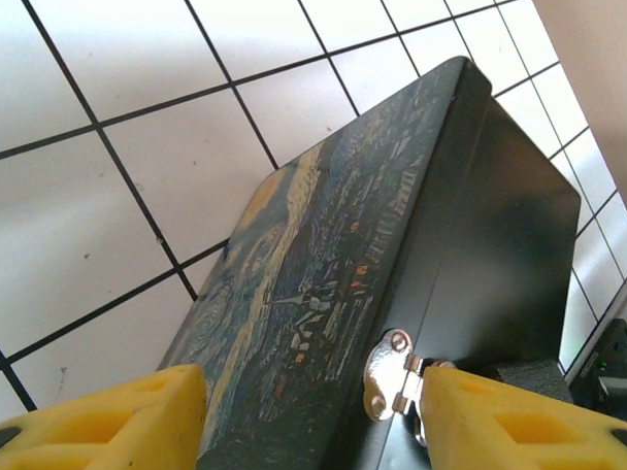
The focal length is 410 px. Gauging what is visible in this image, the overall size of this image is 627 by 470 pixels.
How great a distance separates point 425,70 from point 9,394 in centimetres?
42.3

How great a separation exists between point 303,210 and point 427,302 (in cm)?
8.9

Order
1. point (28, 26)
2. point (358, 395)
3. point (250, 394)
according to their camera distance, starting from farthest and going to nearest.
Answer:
point (28, 26), point (250, 394), point (358, 395)

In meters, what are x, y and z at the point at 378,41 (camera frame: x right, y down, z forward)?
(0.062, -0.184, 0.388)

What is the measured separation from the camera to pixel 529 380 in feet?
0.400

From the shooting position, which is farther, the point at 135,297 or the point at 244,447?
the point at 135,297

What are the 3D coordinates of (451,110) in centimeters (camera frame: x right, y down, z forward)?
(4.6, -4.1, 13.5)

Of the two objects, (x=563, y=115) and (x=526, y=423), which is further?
(x=563, y=115)

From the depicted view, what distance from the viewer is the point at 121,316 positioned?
0.766 ft

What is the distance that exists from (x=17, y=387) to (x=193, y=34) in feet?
0.807

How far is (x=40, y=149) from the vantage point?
0.227m

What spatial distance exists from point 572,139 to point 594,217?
0.355 ft

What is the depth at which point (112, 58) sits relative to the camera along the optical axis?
0.257 m

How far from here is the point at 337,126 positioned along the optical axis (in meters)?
0.343

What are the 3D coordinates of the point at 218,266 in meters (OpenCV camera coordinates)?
(-0.060, 0.020, 0.257)

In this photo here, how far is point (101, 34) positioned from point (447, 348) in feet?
0.901

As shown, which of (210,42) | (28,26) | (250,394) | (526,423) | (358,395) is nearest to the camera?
(526,423)

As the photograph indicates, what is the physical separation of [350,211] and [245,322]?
2.51 inches

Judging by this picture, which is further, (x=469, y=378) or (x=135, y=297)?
(x=135, y=297)

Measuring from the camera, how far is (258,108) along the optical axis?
12.04 inches

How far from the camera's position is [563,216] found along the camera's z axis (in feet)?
0.545

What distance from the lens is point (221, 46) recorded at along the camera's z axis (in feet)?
0.982

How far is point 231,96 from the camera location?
0.973 ft
